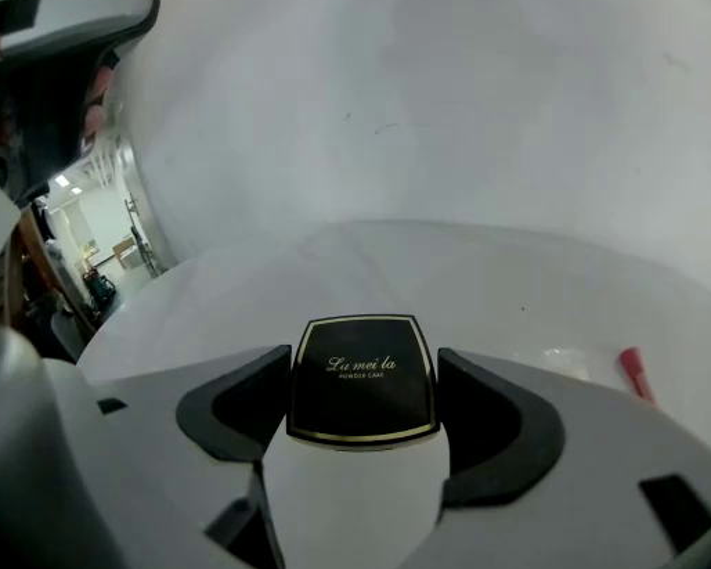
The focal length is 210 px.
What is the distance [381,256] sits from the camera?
1.070 ft

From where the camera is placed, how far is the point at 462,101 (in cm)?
22.1

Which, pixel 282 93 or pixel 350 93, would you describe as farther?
pixel 282 93

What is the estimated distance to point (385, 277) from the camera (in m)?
0.282

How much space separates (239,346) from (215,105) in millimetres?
755

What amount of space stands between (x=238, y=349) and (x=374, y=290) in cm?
17.5

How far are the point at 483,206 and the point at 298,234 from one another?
0.385m

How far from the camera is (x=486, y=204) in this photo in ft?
1.007

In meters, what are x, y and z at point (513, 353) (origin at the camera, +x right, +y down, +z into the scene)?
(0.139, 0.067, 0.160)

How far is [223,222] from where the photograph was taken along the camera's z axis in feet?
2.729

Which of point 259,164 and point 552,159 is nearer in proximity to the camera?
point 552,159

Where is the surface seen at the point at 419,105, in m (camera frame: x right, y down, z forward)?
(0.103, -0.283, 0.255)

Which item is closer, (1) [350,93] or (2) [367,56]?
(2) [367,56]

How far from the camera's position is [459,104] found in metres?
0.226

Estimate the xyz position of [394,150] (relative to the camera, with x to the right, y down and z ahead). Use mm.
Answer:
(70, -238, 324)

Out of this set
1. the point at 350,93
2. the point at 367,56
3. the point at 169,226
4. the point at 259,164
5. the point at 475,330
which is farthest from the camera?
the point at 169,226

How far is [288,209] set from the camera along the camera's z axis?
1.845 feet

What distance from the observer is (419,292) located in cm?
24.7

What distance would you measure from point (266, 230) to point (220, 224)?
1.231 feet

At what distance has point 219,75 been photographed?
382 millimetres

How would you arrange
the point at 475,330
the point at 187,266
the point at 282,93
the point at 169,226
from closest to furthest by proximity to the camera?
the point at 475,330 < the point at 282,93 < the point at 187,266 < the point at 169,226

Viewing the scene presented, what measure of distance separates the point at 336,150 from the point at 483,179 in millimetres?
291

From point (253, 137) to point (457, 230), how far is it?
0.572 m
